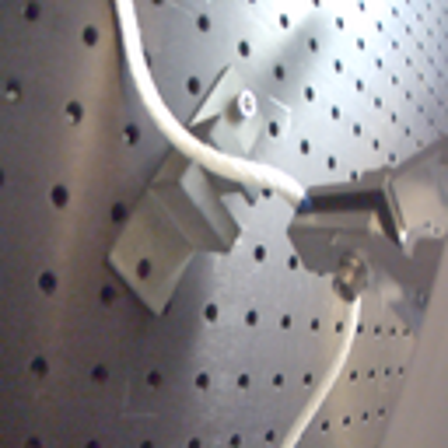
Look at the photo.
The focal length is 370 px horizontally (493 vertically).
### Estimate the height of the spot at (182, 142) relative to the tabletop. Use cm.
2.3 cm

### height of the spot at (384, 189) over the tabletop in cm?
7.7 cm

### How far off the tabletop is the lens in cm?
13.6 cm

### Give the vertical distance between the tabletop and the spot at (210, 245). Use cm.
1.8 cm

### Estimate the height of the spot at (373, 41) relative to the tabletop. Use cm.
0.0 cm

